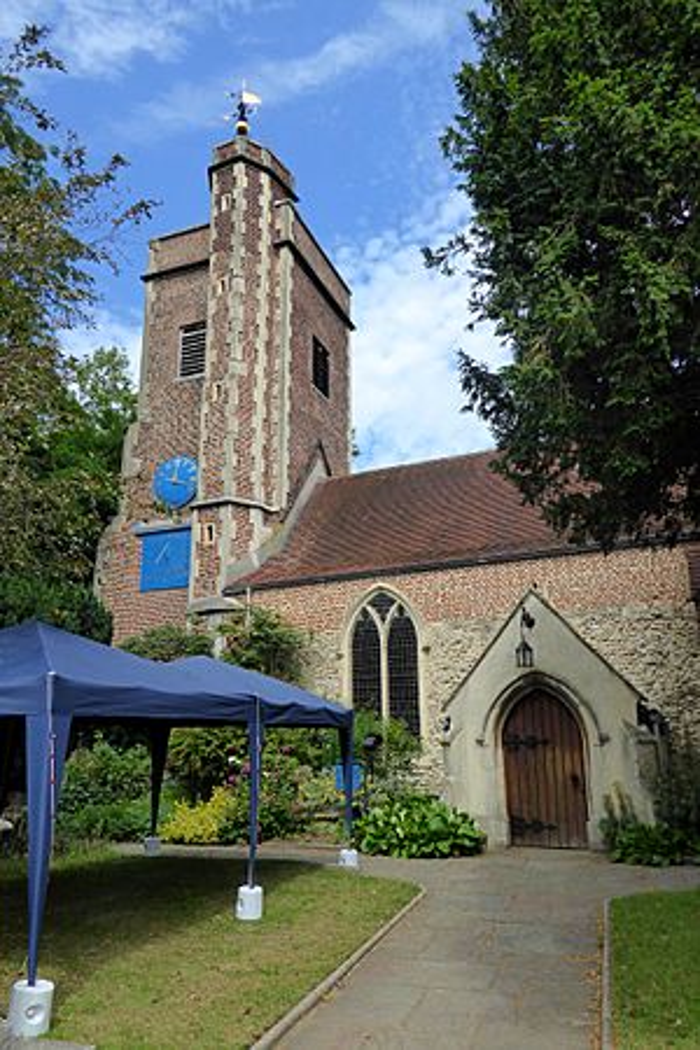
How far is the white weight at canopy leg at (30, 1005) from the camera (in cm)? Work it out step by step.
Endpoints: (26, 979), (26, 1038)
True size ~ 32.3 cm
Apparent size = 1038 - 979 = 59 px
Focal length ~ 760 px
Depth = focal length * true size / apparent size = 760 * 32.3 / 59 = 416.1 cm
